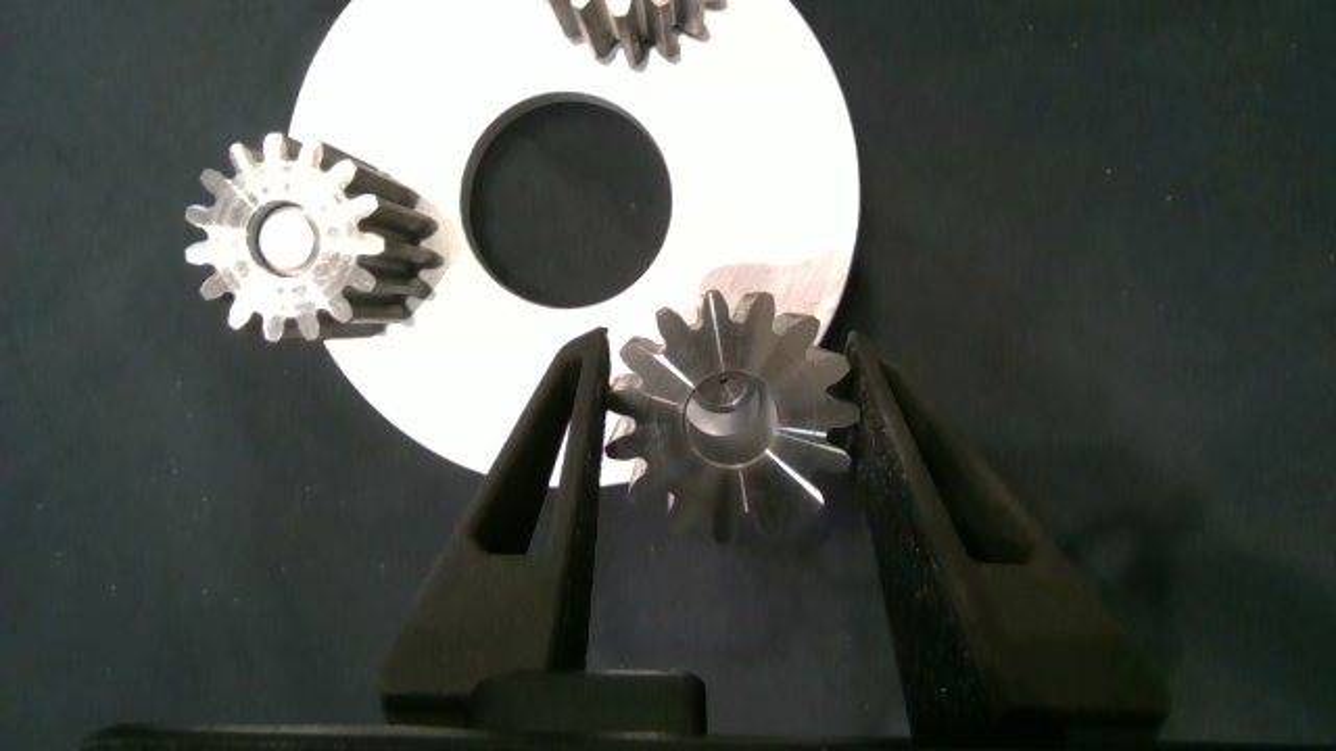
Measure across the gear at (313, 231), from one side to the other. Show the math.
Real size ≈ 4.1 cm
Opposite edges: (278, 338), (340, 152)
Size in the image = √((340 − 278)² + (338 − 152)²) = 196 px
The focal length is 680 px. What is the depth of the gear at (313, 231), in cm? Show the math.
Distance from the camera = focal length × real size / size in the image = 680 × 4.1 / 196 = 14.2 cm
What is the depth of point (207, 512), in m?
0.178
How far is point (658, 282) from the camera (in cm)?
16.3
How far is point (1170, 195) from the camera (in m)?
0.165
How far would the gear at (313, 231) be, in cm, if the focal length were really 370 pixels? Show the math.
Distance from the camera = focal length × real size / size in the image = 370 × 4.1 / 196 = 7.7 cm
